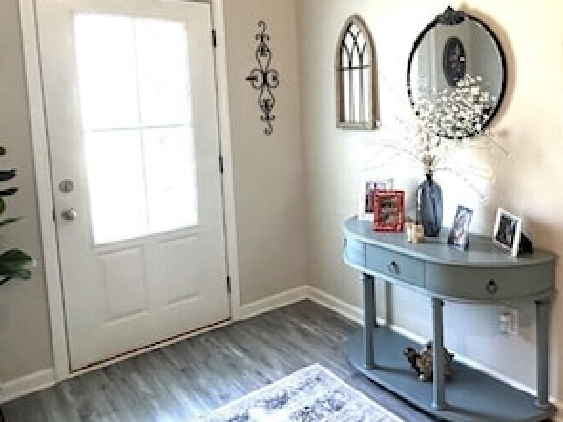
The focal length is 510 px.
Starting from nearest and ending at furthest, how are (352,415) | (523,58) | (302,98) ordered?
(523,58) → (352,415) → (302,98)

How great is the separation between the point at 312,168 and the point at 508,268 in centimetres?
179

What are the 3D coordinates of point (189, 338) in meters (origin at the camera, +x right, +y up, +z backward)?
(-0.50, -0.74, -3.33)

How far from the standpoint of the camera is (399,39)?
2584mm

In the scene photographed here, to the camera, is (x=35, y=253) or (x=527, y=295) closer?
(x=527, y=295)

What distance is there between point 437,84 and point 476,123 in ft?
1.01

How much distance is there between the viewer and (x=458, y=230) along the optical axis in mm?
2243

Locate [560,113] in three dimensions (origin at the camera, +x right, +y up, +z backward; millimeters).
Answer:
(1141, 395, -1868)

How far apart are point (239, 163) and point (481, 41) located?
1.74 meters

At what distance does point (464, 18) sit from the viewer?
2164mm

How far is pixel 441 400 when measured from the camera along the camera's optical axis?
2265 millimetres

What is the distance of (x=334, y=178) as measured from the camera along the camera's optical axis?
10.8 ft

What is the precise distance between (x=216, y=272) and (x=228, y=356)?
54 centimetres

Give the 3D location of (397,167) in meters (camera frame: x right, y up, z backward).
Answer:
(0.66, 0.25, -2.76)

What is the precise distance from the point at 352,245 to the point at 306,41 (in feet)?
4.87

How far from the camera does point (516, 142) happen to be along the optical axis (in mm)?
2079

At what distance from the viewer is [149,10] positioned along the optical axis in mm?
2884

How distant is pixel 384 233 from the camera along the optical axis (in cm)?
252

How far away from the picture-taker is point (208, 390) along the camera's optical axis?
2.76 metres

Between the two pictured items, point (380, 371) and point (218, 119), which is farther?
point (218, 119)

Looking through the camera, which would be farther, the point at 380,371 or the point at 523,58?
the point at 380,371

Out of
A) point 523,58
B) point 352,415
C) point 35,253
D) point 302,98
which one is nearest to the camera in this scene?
point 523,58

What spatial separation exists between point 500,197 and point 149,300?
207 centimetres
